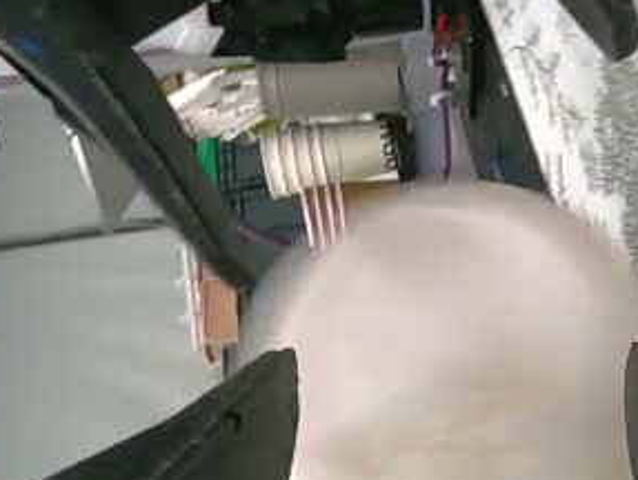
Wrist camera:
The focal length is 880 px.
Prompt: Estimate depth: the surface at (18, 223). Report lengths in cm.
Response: Around 362.6 cm.

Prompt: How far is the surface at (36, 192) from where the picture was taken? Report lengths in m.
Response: Approximately 3.699 m.

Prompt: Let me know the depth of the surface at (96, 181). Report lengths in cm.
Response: I'd estimate 124.9 cm.

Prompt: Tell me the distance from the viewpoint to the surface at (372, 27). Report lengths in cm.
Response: Maybe 54.7 cm.

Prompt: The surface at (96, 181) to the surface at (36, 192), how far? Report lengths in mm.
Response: Just about 2581 mm.

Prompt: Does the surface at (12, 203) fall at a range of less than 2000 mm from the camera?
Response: no

